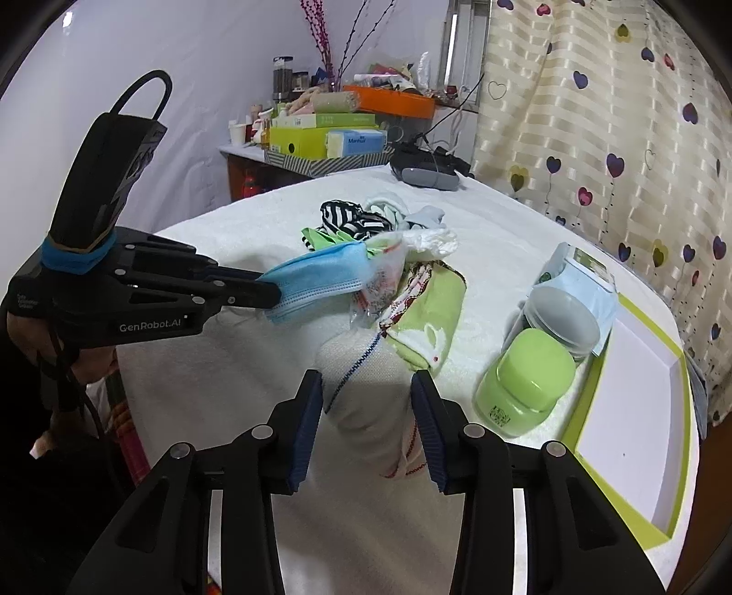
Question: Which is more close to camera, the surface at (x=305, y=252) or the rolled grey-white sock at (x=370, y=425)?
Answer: the rolled grey-white sock at (x=370, y=425)

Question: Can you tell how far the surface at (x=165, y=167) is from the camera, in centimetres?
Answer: 80.2 centimetres

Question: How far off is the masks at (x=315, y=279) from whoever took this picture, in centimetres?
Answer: 18.9 centimetres

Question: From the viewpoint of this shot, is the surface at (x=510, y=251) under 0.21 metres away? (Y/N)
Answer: N

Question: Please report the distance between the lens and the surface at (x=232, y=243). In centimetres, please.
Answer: 31.2 centimetres

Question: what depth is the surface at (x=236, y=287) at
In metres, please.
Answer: 0.161 metres

